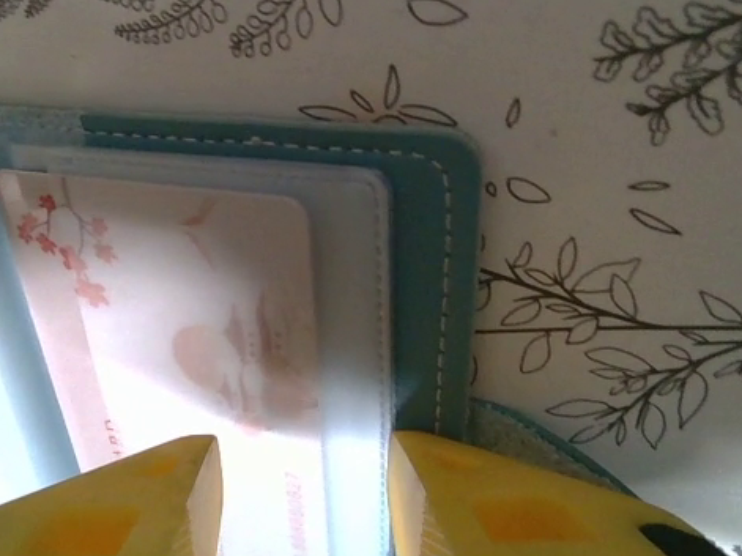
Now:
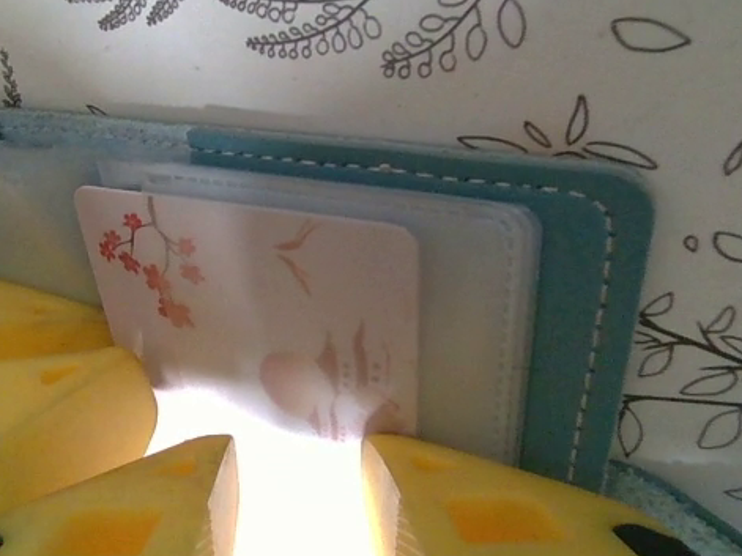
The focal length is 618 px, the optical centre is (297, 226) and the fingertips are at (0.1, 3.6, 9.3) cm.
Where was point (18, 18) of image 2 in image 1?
out of view
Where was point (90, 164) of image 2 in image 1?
out of view
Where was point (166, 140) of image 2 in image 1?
[62, 125]
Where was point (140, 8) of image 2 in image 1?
[18, 2]
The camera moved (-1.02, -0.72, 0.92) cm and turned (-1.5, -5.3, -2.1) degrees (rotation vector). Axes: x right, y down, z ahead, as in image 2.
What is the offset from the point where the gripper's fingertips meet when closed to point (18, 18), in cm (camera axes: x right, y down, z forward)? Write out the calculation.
Same point in image 1: out of view, so can't triangulate
Depth by eye ≈ 9.7 cm
Right of the camera = (x − centre x) × depth / focal length = (18 − 297) × 9.7 / 618 = -4.4 cm
Down from the camera = (y − centre y) × depth / focal length = (18 − 226) × 9.7 / 618 = -3.3 cm
Offset = (right, down, depth) − fingertips = (-4.4, -3.3, 9.7) − (0.1, 3.6, 9.3) = (-4.5, -6.9, 0.4) cm
Would closing now pinch that exact spot? no
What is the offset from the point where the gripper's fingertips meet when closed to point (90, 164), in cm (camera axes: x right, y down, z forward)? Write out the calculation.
Same point in image 1: out of view, so can't triangulate
Depth by eye ≈ 9.9 cm
Right of the camera = (x − centre x) × depth / focal length = (90 − 297) × 9.9 / 618 = -3.3 cm
Down from the camera = (y − centre y) × depth / focal length = (164 − 226) × 9.9 / 618 = -1.0 cm
Offset = (right, down, depth) − fingertips = (-3.3, -1.0, 9.9) − (0.1, 3.6, 9.3) = (-3.4, -4.6, 0.6) cm
Would closing now pinch that exact spot? no
